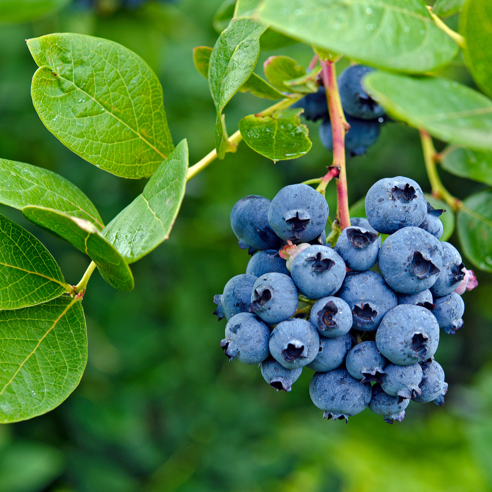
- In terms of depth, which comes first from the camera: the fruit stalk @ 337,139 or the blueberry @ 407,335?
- the blueberry
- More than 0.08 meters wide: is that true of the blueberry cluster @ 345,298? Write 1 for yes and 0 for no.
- 0
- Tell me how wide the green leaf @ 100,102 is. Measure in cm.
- 3.1 centimeters
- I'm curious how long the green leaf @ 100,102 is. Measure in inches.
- 1.9 inches
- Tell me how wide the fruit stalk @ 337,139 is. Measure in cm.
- 0.3 centimeters
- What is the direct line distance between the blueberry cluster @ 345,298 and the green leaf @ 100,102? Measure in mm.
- 85 millimeters
